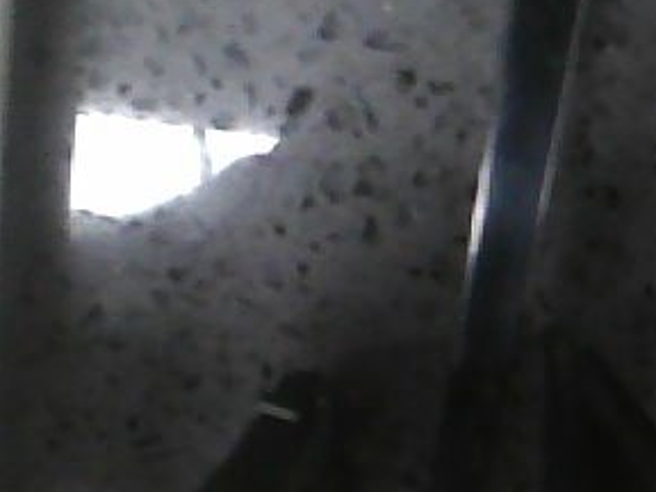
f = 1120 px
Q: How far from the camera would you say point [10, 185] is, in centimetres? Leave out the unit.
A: 12.1
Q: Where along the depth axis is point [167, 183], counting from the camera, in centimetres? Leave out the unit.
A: 12.0
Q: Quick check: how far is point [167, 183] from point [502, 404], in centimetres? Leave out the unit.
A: 4.4
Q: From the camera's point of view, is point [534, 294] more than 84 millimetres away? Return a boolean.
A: true
